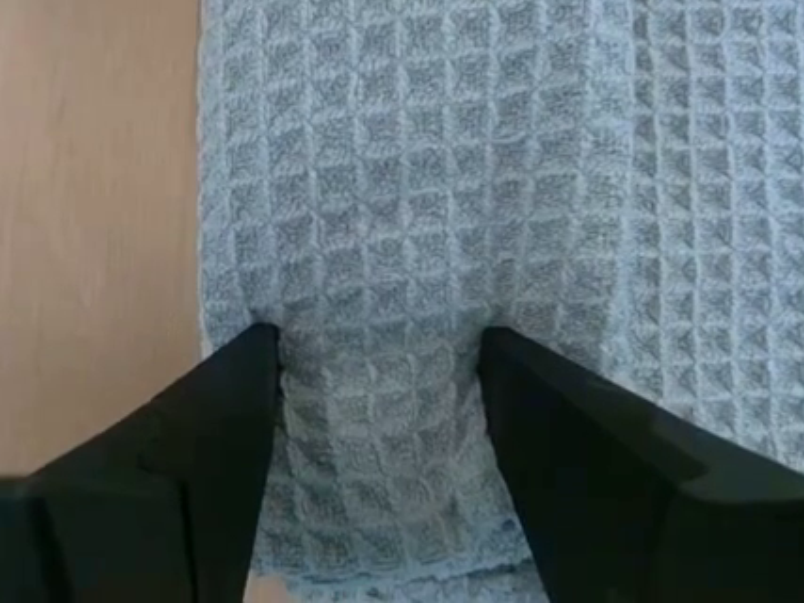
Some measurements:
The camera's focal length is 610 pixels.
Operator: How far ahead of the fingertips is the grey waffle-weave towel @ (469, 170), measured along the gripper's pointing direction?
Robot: Roughly 0.009 meters.
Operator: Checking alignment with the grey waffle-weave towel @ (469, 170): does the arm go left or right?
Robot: Right.
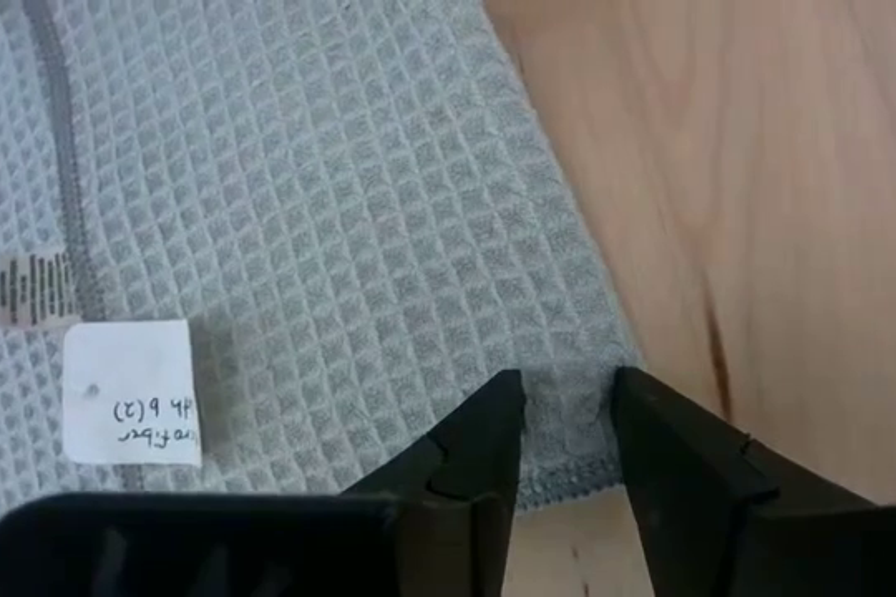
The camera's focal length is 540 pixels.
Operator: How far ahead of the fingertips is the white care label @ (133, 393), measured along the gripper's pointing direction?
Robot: Roughly 0.014 meters.
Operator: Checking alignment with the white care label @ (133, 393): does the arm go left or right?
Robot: Left.
